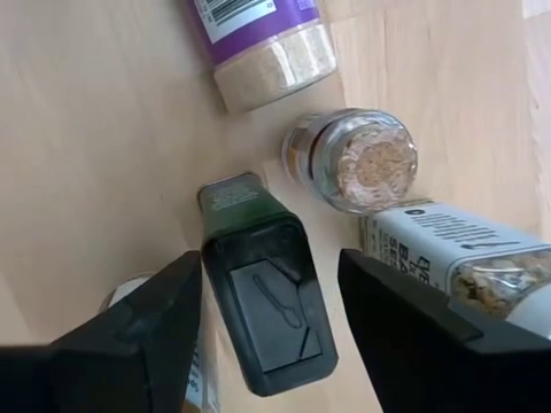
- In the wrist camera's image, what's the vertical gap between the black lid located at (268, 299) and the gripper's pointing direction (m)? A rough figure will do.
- Down 0.01 m.
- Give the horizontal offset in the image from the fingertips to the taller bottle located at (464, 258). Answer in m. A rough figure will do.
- Right 0.07 m.
